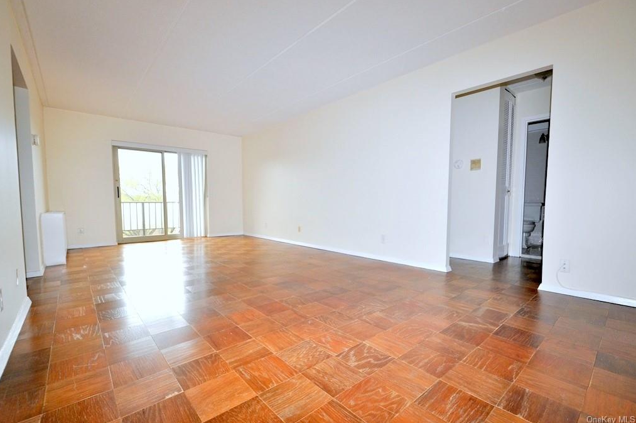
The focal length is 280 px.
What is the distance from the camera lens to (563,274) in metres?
2.60

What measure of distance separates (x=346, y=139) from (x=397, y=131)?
0.95m

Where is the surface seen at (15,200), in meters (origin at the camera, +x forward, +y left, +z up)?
(2.05, 2.23, 0.08)

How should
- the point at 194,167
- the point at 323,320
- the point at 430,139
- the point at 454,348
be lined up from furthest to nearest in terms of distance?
the point at 194,167
the point at 430,139
the point at 323,320
the point at 454,348

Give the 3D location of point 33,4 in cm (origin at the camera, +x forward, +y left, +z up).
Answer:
(224, 229, 167)

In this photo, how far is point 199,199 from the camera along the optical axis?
6.55 metres

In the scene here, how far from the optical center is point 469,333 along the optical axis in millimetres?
1831

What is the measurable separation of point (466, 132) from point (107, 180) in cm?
649

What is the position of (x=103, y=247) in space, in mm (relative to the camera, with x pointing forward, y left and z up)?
(5256, 4052, -676)

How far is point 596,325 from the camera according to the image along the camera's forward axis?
1.94 meters

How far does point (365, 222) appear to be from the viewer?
4.29 metres

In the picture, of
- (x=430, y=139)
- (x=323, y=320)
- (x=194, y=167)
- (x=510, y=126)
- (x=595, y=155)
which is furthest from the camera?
(x=194, y=167)

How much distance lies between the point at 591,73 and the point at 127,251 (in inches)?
255

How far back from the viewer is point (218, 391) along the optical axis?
1260 millimetres

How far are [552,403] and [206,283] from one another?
2.79 meters

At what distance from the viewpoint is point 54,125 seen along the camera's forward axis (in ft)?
16.0

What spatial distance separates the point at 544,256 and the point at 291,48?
3288 mm

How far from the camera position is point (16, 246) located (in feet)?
6.56

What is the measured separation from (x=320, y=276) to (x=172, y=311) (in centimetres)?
158

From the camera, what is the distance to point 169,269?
352 cm

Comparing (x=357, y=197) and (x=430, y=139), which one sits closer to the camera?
(x=430, y=139)

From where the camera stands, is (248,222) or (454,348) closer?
(454,348)

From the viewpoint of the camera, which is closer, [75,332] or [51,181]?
[75,332]
